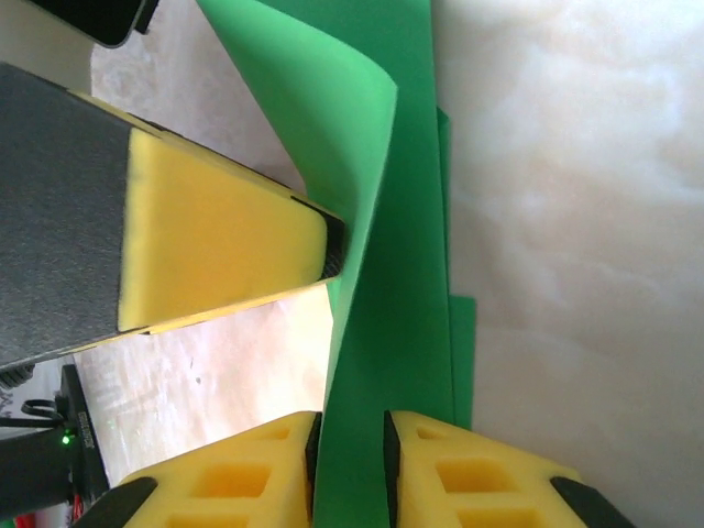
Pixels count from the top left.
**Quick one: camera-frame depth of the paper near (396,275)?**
0.095m

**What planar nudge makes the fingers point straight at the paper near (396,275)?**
0.009m to the right / 0.030m up

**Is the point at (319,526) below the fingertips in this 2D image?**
yes

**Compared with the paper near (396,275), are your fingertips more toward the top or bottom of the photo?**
bottom

